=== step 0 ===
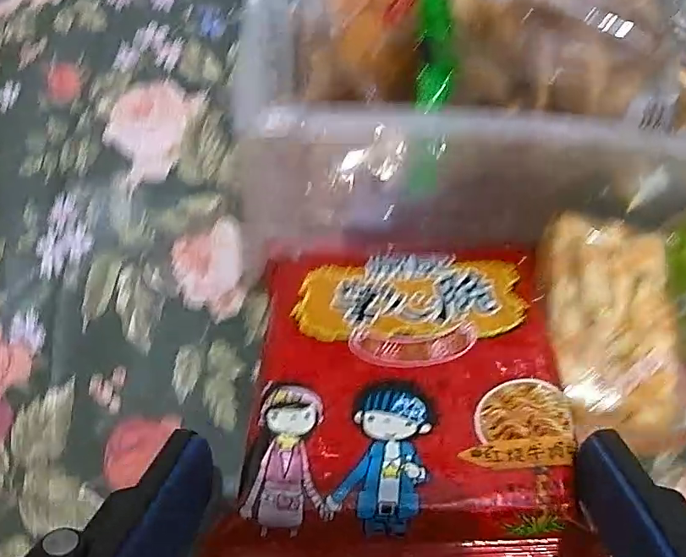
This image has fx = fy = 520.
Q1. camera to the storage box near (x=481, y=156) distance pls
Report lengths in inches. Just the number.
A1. 5.1

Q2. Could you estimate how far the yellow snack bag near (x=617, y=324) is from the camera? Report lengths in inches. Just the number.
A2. 5.3

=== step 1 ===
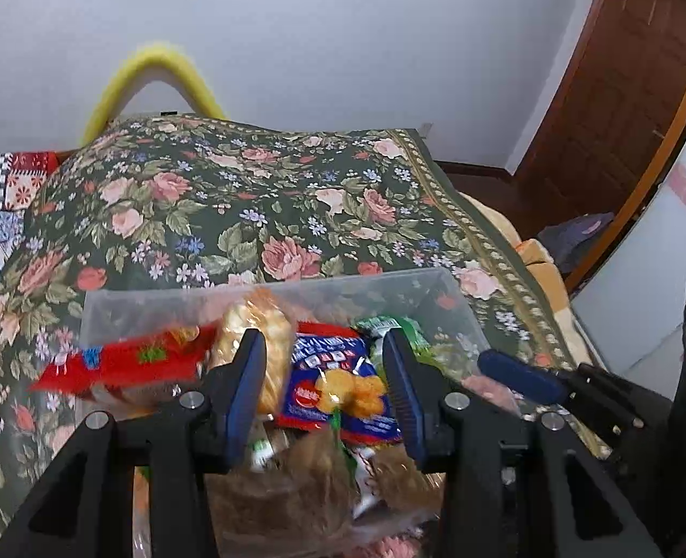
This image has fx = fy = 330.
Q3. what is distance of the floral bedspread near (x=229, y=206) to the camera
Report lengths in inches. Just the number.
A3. 12.4

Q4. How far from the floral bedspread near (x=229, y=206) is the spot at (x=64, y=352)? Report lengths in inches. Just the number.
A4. 8.4

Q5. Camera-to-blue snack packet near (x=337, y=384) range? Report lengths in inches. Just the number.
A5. 7.0

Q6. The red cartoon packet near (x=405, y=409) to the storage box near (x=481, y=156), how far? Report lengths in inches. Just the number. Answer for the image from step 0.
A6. 2.6

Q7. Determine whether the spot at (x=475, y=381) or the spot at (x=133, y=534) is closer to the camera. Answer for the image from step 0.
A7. spot at (x=133, y=534)

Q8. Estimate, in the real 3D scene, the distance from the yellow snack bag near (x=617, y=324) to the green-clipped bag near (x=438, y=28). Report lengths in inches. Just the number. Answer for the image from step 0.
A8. 3.9

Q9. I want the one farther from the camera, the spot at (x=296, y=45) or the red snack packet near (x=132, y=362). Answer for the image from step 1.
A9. spot at (x=296, y=45)

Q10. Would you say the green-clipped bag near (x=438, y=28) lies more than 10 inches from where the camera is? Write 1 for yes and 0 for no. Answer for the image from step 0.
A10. 0

